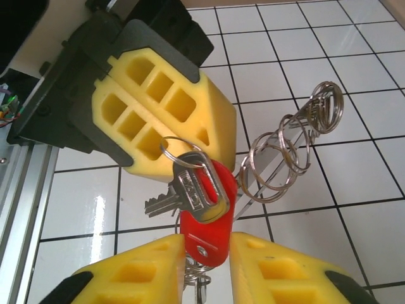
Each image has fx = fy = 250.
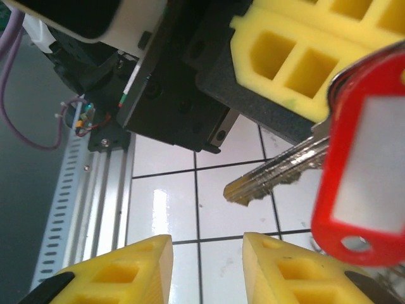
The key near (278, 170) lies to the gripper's right.
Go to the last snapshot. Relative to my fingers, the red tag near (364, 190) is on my right.
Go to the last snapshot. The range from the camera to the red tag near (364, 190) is two inches.
